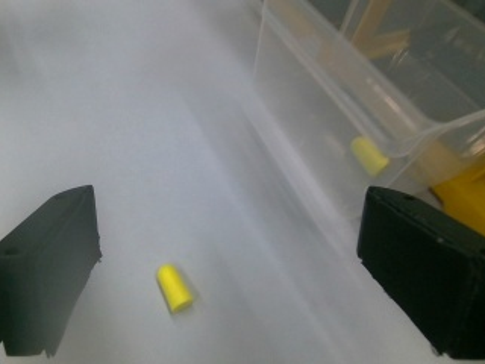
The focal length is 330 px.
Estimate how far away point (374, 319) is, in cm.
17.4
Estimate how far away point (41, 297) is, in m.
0.066
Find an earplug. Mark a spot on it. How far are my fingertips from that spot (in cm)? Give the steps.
Where the fingertips would meet: pixel (223, 207), depth ≈ 11.2 cm
Earplug: pixel (176, 287), depth ≈ 17.2 cm
Ahead = object depth − fingertip depth = 17.2 − 11.2 = 6.0 cm
Right of the fingertips ≈ -2.0 cm
Down from the fingertips ≈ 4.7 cm
Total distance = √(ahead² + right² + down²) = √(6.0² + (-2.0)² + 4.7²) = 7.9 cm
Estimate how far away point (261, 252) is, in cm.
19.3
